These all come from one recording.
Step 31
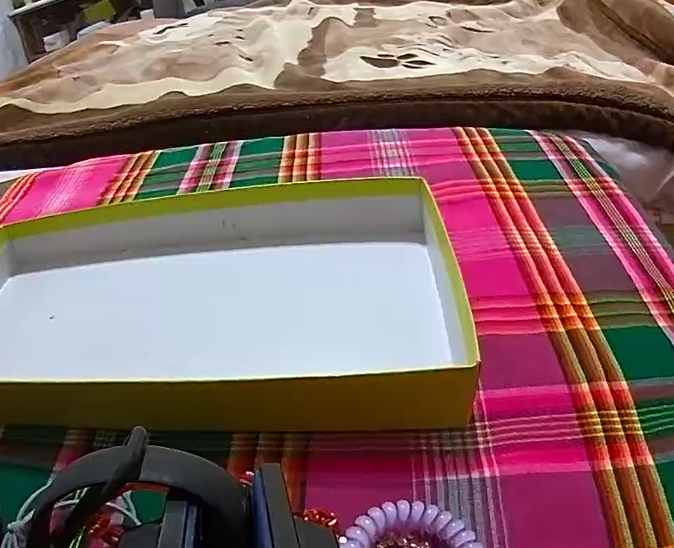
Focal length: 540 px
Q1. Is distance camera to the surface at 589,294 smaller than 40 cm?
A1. yes

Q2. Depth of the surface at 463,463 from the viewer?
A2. approximately 18.9 cm

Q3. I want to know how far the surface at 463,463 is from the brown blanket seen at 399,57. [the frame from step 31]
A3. approximately 89.0 cm

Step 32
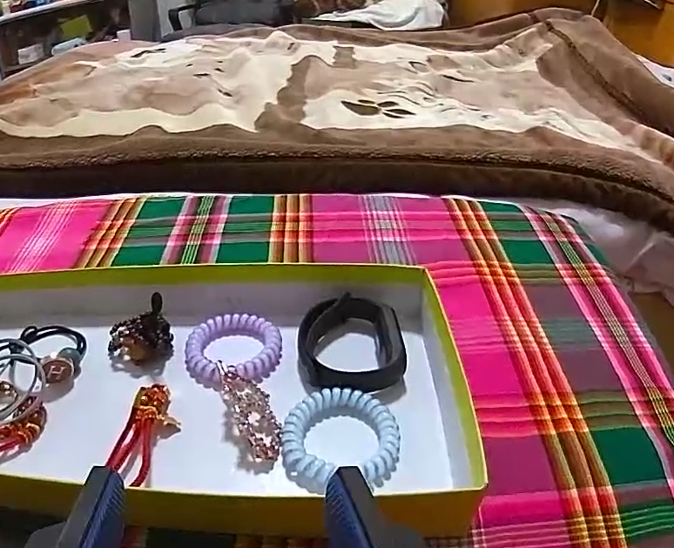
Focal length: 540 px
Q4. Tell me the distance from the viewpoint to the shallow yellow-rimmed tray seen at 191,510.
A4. approximately 17.8 cm

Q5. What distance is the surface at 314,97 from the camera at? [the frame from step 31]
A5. approximately 57.9 cm

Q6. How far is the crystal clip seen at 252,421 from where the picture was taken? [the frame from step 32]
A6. approximately 23.5 cm

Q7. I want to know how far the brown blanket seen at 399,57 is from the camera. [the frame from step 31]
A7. approximately 94.1 cm

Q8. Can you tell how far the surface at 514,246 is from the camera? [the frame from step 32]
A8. approximately 38.9 cm

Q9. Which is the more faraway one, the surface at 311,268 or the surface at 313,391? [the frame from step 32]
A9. the surface at 311,268

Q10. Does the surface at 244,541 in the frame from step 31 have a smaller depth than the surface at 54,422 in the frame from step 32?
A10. yes

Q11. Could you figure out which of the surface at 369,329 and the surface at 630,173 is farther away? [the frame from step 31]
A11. the surface at 630,173

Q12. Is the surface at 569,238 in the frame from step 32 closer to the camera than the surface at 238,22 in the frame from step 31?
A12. yes

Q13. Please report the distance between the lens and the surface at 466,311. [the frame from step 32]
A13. approximately 32.2 cm

